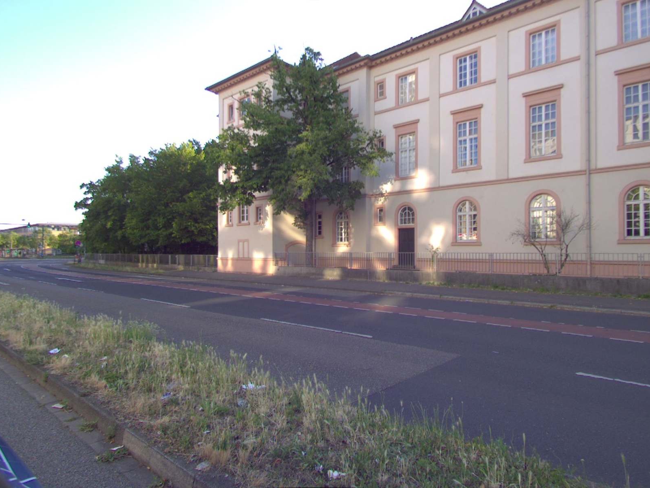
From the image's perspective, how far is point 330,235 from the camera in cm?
2652

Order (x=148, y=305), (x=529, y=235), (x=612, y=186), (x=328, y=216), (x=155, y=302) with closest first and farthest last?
(x=148, y=305) < (x=155, y=302) < (x=529, y=235) < (x=612, y=186) < (x=328, y=216)

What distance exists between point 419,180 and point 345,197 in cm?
440

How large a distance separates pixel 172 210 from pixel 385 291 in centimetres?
2270

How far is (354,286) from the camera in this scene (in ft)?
58.4

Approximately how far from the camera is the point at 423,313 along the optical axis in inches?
406

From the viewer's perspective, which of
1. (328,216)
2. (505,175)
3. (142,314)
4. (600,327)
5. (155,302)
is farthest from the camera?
(328,216)

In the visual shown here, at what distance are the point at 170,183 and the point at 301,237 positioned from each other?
609 inches

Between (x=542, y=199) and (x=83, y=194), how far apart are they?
4253cm

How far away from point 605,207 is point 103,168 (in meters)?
38.2

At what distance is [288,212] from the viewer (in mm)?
25687

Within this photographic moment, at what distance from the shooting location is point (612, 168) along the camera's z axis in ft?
55.6

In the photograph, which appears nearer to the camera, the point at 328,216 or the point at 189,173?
the point at 328,216

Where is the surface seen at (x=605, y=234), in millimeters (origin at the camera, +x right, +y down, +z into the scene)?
(11658, -404, 17103)

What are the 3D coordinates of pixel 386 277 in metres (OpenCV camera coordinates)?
(2.88, 1.55, 19.20)

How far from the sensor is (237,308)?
11.0 metres

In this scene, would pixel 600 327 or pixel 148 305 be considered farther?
pixel 148 305

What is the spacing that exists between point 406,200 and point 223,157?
10457 mm

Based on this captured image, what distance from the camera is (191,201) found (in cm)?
3405

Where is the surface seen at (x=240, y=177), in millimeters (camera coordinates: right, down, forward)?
(-4885, -3695, 23175)

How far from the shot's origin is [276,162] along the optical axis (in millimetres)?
22778

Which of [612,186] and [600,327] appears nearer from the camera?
[600,327]

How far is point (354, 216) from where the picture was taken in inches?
992
